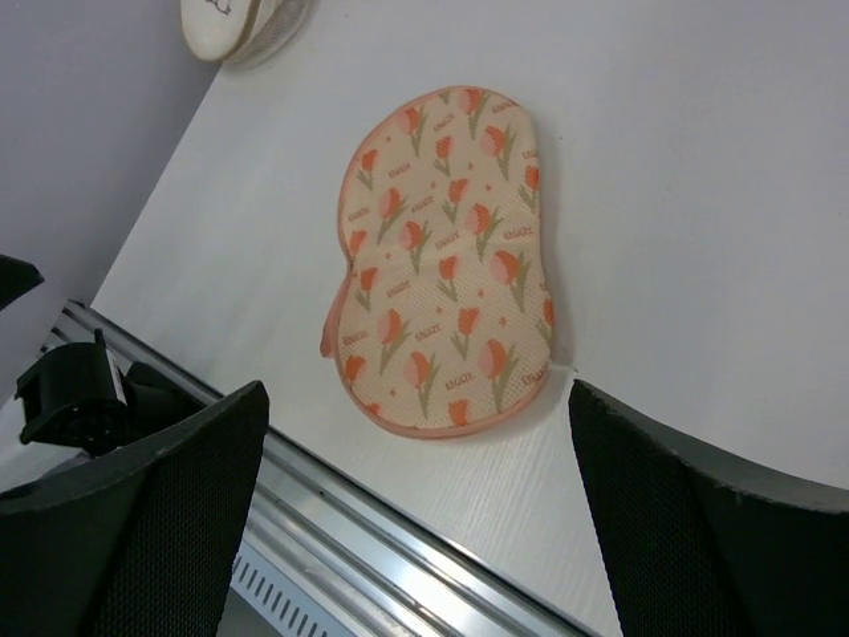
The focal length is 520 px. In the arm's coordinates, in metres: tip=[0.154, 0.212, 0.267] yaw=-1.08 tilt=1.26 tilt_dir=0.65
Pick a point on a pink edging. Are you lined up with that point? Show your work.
Pink edging: at (328, 348)
Where the gripper would land if lowered vertically: (580, 463)
Gap right in the image ≈ -0.215 m
Gap up in the image ≈ 0.111 m
Image right, in the arm's axes = (cos(yaw), sin(yaw)) = (cos(-1.08), sin(-1.08)) = (0.471, -0.882)
Image up, in the arm's axes = (-sin(yaw), cos(yaw)) = (0.882, 0.471)
Move = gap right · image right + gap up · image up = -0.215 · (0.471, -0.882) + 0.111 · (0.882, 0.471) = (-0.003, 0.242) m
New position = tip + move = (0.154, 0.212) + (-0.003, 0.242) = (0.151, 0.454) m
Distance to move = √((-0.003)² + 0.242²) = 0.242 m
Lined up (within 0.02 m)? 0.242 ≥ 0.02, so no
